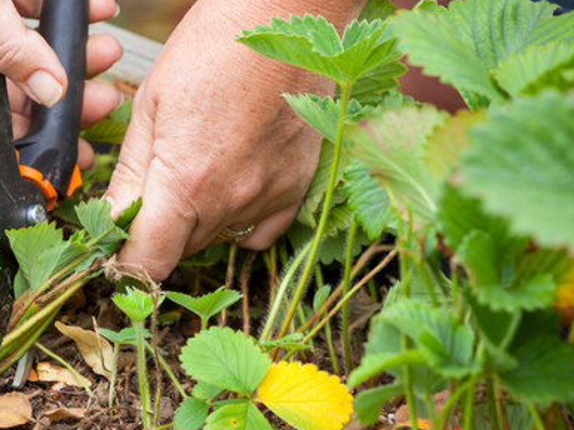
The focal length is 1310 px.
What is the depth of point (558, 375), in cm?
39.6
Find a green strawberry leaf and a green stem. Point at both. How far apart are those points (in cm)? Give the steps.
Green strawberry leaf: at (482, 39), depth ~ 47.5 cm
Green stem: at (324, 212), depth ~ 53.0 cm
Gap in the image plane ~ 8.0 cm
Depth gap = 53.0 - 47.5 = 5.5 cm
Distance = sqrt(gap in the image plane**2 + depth gap**2) = sqrt(8.0**2 + 5.5**2) = 9.7 cm
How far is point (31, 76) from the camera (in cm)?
59.3
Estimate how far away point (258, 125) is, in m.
0.58
